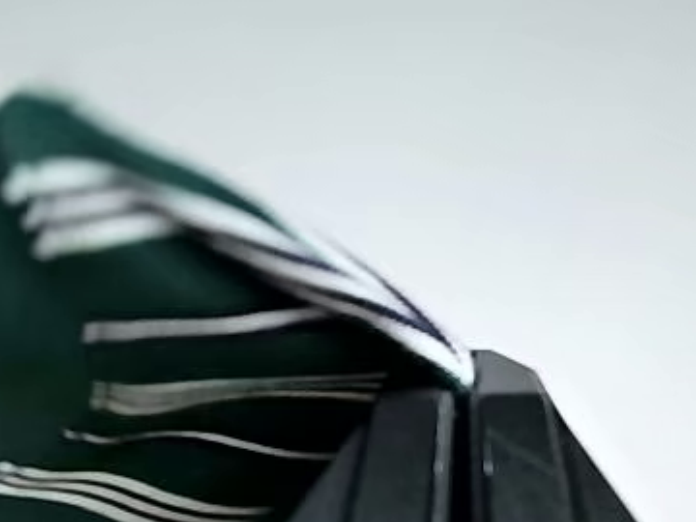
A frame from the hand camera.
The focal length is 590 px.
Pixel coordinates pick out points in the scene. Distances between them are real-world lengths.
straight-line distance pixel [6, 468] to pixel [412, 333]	88 mm
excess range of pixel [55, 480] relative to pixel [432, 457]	43 mm
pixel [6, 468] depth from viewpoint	114 mm
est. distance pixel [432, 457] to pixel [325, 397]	21 mm
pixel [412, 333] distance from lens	76 mm
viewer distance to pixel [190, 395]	85 mm
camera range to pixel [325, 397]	81 mm
